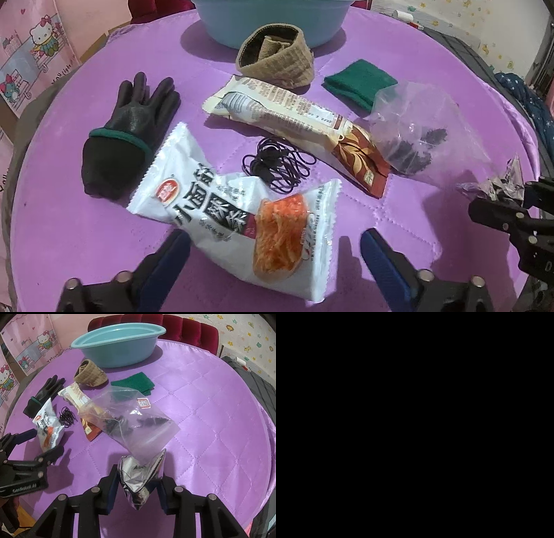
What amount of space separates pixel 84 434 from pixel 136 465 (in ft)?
0.406

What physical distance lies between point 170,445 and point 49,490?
0.708 ft

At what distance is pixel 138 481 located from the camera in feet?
0.274

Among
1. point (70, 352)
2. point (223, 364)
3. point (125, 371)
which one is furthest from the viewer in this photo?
point (70, 352)

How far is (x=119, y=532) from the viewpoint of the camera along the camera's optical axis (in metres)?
0.101

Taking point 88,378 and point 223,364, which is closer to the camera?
point 88,378

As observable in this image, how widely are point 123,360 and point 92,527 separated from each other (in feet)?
0.980

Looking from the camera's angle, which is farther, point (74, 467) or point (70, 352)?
point (70, 352)

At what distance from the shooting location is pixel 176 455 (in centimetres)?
15.0

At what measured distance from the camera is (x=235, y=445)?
14.6 centimetres

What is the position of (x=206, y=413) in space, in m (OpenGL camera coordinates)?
(0.124, 0.026, -0.182)

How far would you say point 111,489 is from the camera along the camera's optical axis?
0.076 meters

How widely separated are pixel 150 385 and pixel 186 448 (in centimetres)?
13.2

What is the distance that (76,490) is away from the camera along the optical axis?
133 mm

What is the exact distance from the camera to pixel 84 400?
0.192 metres

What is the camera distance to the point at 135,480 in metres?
0.084

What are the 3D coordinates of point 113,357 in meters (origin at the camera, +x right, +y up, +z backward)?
(-0.055, 0.162, -0.230)

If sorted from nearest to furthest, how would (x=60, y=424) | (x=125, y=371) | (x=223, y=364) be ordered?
(x=60, y=424) < (x=125, y=371) < (x=223, y=364)

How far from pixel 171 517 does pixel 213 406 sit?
204 mm

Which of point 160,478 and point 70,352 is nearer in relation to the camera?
point 160,478

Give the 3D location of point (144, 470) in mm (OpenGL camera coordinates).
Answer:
(5, -37, -92)

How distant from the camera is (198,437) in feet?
0.525

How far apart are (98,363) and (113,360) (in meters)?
0.046
